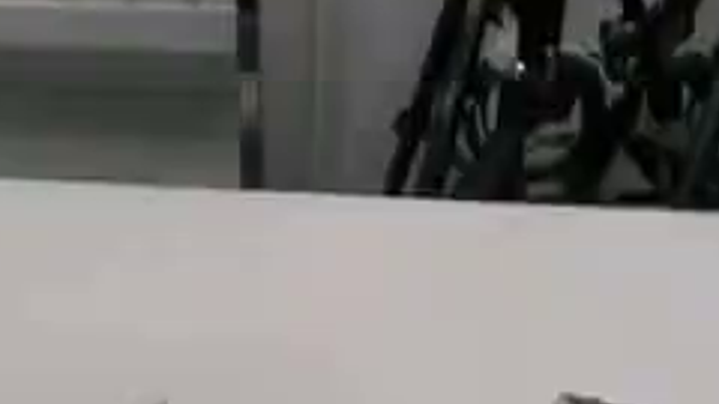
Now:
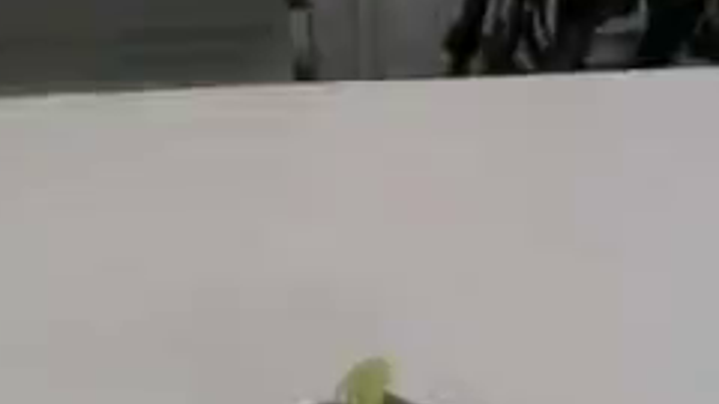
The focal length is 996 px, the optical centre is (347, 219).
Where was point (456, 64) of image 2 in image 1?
[404, 147]
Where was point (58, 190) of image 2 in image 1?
[9, 272]
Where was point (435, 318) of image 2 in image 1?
out of view
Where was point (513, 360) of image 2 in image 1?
out of view
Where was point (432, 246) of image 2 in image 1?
[329, 355]
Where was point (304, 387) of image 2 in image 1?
out of view
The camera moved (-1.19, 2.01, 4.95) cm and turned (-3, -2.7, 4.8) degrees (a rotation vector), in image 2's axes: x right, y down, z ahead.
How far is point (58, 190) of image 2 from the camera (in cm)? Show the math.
In image 1: (9, 272)
Lens distortion: small
With the camera's turn undone = (9, 272) rotated by (3, 2.7, -4.8) degrees = (64, 245)
Parallax in y = 245 − 190 = 55 px
Pixels from centre = 245 − 219 = 26 px
Depth = (focal length × move down − pixels from centre × move ahead) ÷ parallax = (996 × 2.01 − 26 × 4.95) ÷ 55 = (2001.96 − 128.7) ÷ 55 = 1873.26 ÷ 55 = 34.1 cm
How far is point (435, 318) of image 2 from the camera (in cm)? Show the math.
In image 1: out of view, so can't triangulate
Depth ≈ 26.1 cm
